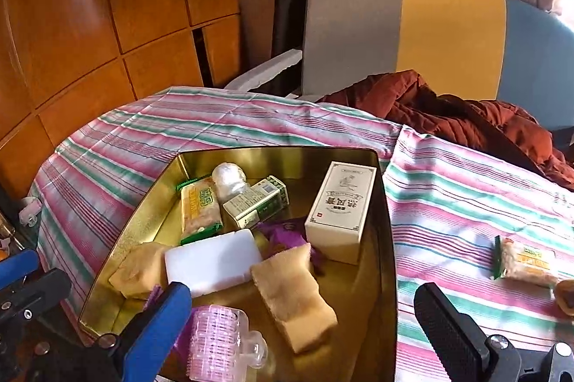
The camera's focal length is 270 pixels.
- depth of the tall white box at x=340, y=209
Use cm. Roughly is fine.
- 25 centimetres
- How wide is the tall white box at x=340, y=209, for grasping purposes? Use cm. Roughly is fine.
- 5 centimetres
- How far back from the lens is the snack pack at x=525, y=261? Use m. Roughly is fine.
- 0.22 metres
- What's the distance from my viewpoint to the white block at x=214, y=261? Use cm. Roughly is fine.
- 25 centimetres
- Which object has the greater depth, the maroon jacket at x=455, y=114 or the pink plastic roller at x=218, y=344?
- the maroon jacket
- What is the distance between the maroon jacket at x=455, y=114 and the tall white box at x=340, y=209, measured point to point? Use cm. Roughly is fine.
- 44 centimetres
